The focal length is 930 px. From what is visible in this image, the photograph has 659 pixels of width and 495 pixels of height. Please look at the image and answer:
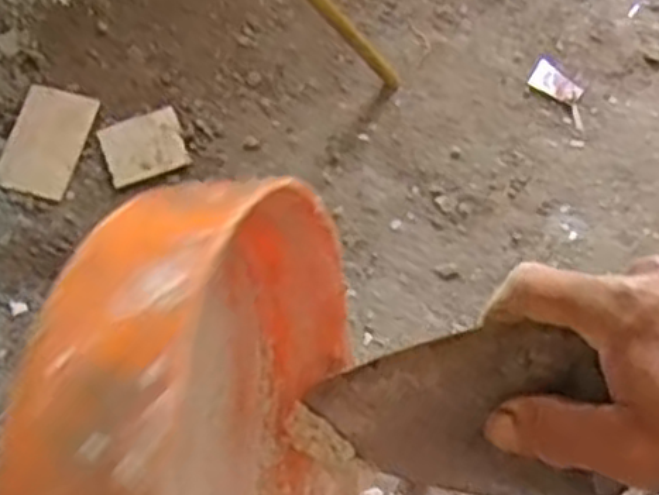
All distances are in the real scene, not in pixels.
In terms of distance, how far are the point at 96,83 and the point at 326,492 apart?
1306mm

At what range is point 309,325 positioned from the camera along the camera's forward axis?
1.362 feet

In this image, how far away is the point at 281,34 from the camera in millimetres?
1622

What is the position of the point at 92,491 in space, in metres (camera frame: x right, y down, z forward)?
(-0.056, 0.058, 0.228)

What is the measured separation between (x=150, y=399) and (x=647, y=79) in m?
1.458

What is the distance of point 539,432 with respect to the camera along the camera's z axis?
371 millimetres

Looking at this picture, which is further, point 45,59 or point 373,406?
point 45,59

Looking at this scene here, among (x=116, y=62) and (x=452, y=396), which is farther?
(x=116, y=62)

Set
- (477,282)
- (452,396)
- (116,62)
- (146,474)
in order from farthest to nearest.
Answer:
(116,62)
(477,282)
(452,396)
(146,474)

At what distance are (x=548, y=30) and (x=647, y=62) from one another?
0.572ft

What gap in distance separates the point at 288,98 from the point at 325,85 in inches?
2.60

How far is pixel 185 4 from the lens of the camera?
5.532ft

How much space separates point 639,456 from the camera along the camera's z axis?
1.136ft

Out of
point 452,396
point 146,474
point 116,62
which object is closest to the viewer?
point 146,474

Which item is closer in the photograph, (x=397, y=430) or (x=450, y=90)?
(x=397, y=430)

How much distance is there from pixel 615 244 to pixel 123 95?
844 mm

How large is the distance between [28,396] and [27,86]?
57.62 inches

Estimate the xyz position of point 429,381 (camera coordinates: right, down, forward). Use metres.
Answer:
(0.043, 0.057, 0.398)

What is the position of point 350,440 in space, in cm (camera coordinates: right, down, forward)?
(1.0, 8.6, 41.7)

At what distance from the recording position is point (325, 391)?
1.363 feet

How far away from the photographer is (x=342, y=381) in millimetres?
412

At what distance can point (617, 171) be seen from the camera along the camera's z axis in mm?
1462

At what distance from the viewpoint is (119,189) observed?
1.524 metres
